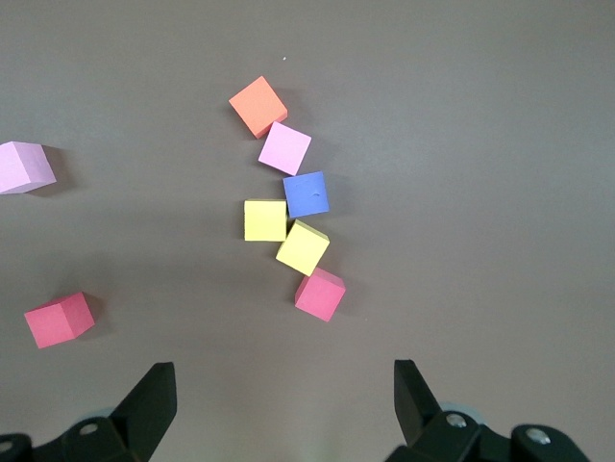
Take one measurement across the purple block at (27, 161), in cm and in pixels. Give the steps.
Actual size ≈ 7.4 cm
Edges: (27, 143), (27, 192)
Size in pixels = 192 - 143 = 49 px
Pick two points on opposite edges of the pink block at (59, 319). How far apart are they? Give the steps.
Actual size ≈ 6.6 cm
Edges: (52, 300), (68, 340)
Size in pixels = √((68 - 52)² + (340 - 300)²) = 43 px
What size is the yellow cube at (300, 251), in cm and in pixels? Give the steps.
Actual size ≈ 6.6 cm
Edges: (292, 267), (313, 229)
Size in pixels = √((313 - 292)² + (267 - 229)²) = 43 px
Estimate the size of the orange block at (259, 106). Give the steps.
Actual size ≈ 6.2 cm
Edges: (245, 87), (272, 124)
Size in pixels = √((272 - 245)² + (124 - 87)²) = 46 px
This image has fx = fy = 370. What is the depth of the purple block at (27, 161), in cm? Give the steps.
Distance from the camera = focal length × actual size / size in pixels = 370 × 7.4 / 49 = 55.9 cm
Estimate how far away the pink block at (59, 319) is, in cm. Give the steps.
Distance from the camera = focal length × actual size / size in pixels = 370 × 6.6 / 43 = 56.8 cm
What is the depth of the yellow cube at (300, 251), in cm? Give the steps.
Distance from the camera = focal length × actual size / size in pixels = 370 × 6.6 / 43 = 56.8 cm
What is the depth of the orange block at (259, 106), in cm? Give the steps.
Distance from the camera = focal length × actual size / size in pixels = 370 × 6.2 / 46 = 49.9 cm
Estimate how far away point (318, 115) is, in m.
0.587
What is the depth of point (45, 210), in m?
0.606
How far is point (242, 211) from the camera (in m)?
0.610
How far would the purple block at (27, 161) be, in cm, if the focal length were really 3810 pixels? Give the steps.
Distance from the camera = focal length × actual size / size in pixels = 3810 × 7.4 / 49 = 575.4 cm
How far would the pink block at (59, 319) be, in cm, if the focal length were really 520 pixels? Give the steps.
Distance from the camera = focal length × actual size / size in pixels = 520 × 6.6 / 43 = 79.8 cm
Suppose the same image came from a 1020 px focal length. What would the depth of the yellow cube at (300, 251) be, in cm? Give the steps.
Distance from the camera = focal length × actual size / size in pixels = 1020 × 6.6 / 43 = 156.6 cm
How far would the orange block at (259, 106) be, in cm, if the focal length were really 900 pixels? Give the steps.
Distance from the camera = focal length × actual size / size in pixels = 900 × 6.2 / 46 = 121.3 cm
